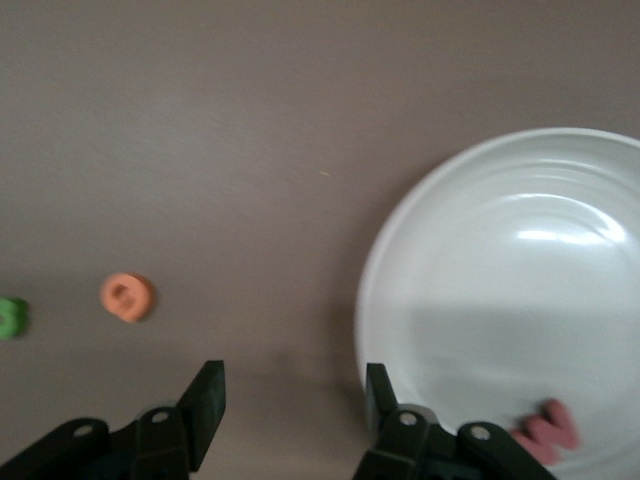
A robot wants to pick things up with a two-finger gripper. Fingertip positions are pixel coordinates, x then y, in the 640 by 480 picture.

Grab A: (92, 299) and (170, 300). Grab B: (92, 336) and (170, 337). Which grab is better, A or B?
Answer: A

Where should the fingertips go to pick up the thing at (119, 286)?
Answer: [[120, 255], [142, 336]]

